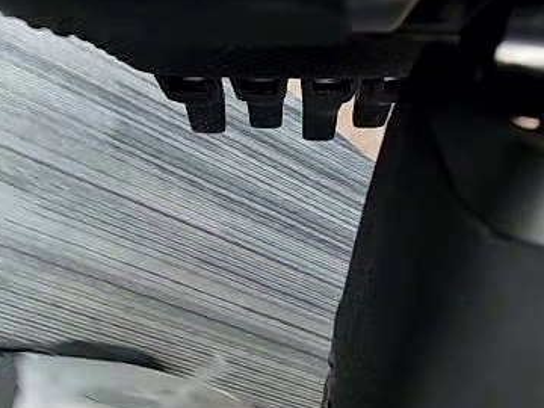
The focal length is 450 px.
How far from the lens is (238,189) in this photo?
549 millimetres

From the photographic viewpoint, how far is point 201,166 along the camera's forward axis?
538mm

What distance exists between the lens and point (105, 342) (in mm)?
467

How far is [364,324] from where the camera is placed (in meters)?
0.062

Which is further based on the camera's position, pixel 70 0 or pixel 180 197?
pixel 180 197

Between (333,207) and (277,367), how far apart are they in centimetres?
21.2

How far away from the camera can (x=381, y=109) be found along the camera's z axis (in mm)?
121

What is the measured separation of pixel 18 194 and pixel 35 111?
0.089 m

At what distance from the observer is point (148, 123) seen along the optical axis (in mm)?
525

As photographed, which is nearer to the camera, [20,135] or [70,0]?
[70,0]

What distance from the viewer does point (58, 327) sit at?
45.6 cm

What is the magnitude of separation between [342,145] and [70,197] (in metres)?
0.340

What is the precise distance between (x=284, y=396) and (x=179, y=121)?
0.343 metres

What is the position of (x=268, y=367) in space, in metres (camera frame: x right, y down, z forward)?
(-0.004, 0.188, 0.518)

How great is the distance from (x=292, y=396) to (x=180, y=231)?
230 millimetres

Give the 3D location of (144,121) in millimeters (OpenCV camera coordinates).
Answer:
(-144, -94, 524)

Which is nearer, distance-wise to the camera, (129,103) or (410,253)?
(410,253)

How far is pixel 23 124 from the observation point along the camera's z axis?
0.479 meters

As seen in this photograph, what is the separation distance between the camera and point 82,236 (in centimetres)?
47.9

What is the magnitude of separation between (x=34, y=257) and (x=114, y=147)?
5.45 inches

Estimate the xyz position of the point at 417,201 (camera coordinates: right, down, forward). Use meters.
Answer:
(0.017, 0.000, 0.052)
